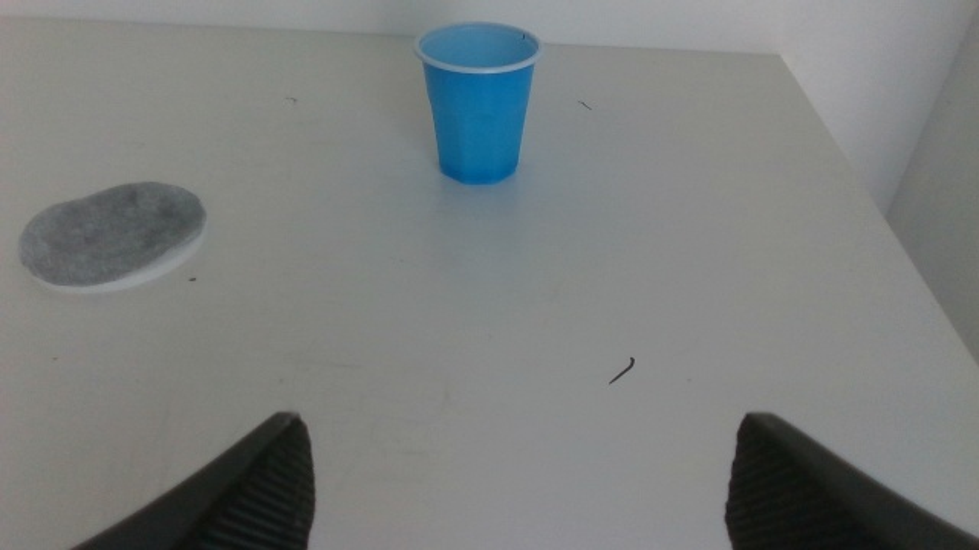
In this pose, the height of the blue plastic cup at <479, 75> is 3.2in.
